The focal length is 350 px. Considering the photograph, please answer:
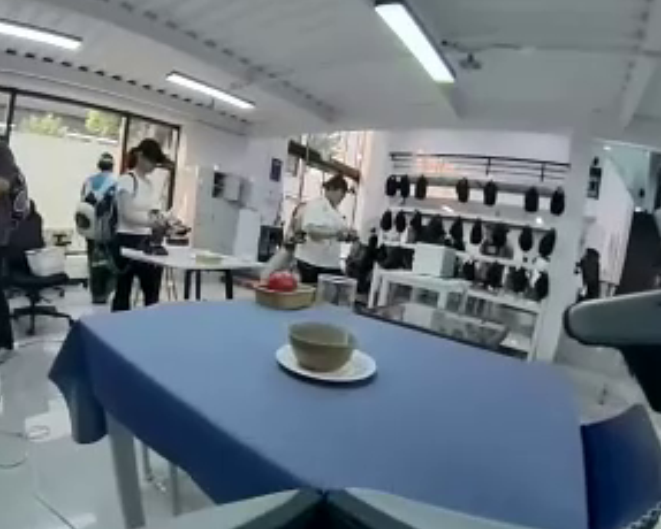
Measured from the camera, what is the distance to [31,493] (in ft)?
2.78

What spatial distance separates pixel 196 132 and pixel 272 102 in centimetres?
139.2

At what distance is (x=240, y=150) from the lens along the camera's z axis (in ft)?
19.73

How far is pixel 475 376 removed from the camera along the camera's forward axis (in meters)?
0.56

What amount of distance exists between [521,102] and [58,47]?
5.34 meters

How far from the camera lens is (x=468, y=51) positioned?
9.455ft

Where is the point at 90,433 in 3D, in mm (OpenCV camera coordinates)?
(-491, 331, 566)

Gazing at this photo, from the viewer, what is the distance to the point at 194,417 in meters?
0.33

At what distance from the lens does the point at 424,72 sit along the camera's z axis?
362.0cm

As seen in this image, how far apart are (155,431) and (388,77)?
14.325 feet

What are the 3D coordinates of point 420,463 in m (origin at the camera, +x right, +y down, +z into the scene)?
(0.087, 0.186, 0.288)

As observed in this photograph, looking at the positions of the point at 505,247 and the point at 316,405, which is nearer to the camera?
the point at 316,405

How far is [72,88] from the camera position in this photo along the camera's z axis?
12.638 ft

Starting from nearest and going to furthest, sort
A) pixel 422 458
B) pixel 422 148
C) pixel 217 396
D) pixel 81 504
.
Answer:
pixel 422 458 → pixel 217 396 → pixel 81 504 → pixel 422 148

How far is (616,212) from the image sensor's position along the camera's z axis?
5.04m

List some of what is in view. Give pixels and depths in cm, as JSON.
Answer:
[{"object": "bowl", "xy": [321, 348], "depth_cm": 46.8}]

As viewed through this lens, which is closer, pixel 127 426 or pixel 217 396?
pixel 217 396

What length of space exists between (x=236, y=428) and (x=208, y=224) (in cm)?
549.1
